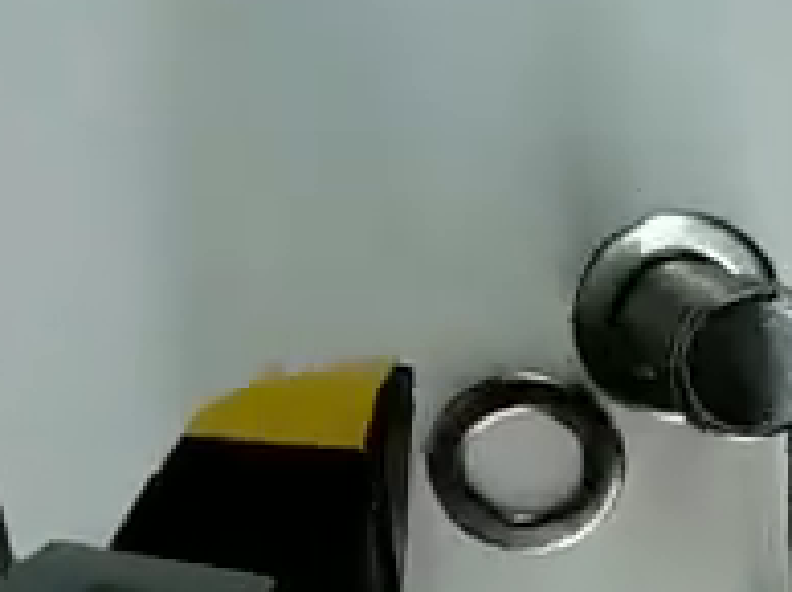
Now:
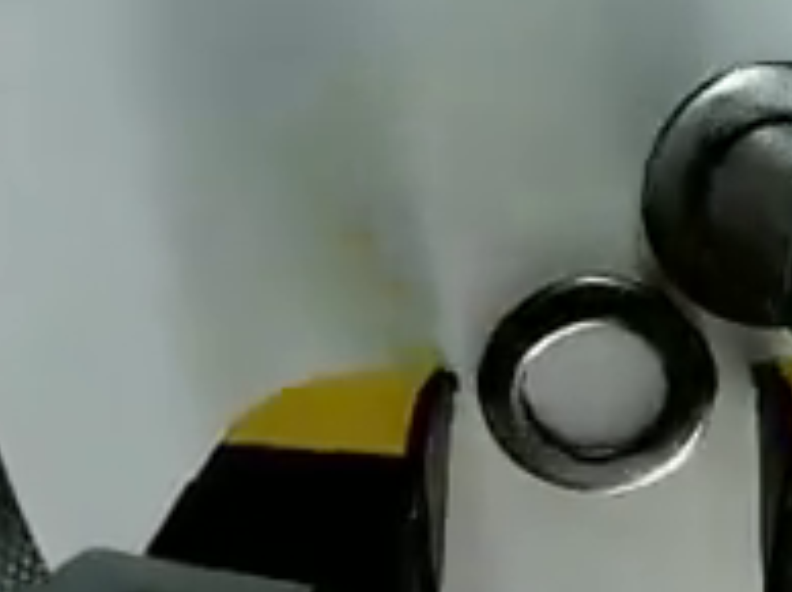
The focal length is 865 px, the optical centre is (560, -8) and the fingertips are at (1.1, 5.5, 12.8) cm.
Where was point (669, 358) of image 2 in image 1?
[586, 443]
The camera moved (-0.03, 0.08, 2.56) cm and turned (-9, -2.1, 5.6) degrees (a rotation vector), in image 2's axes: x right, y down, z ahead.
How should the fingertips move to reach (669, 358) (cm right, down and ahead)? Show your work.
Match in image 1: (586, 443)
Lens distortion: too large to triangulate
Depth ≈ 11.2 cm
Right of the camera ≈ 1.5 cm
Down from the camera ≈ 5.1 cm
From the fingertips = (right, down, depth) − fingertips = (1.5, 5.1, 11.2) − (1.1, 5.5, 12.8) = (0.4, -0.4, -1.6) cm
Would the fingertips close on that exact spot? yes
